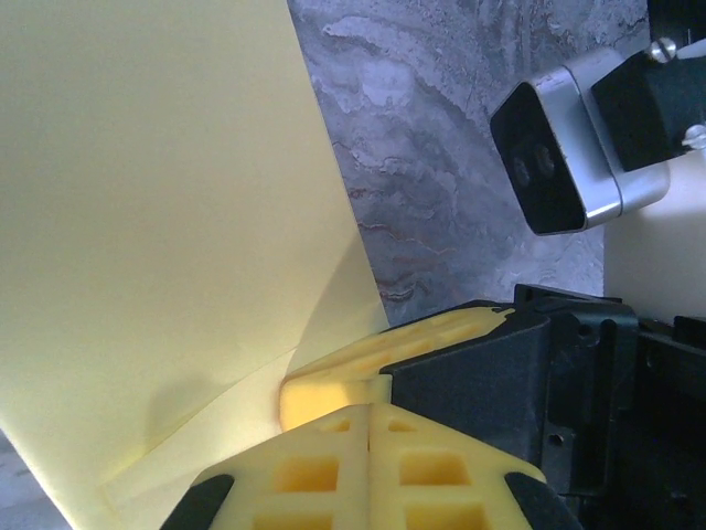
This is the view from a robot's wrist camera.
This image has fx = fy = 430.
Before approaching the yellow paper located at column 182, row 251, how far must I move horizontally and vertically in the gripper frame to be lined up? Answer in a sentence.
In the end effector's frame, pointing the fingers straight at the yellow paper located at column 182, row 251 calls for a shift of 43 mm to the left and 30 mm up.
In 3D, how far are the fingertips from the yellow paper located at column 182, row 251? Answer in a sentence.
The yellow paper located at column 182, row 251 is located 59 mm from the end effector's fingertips.
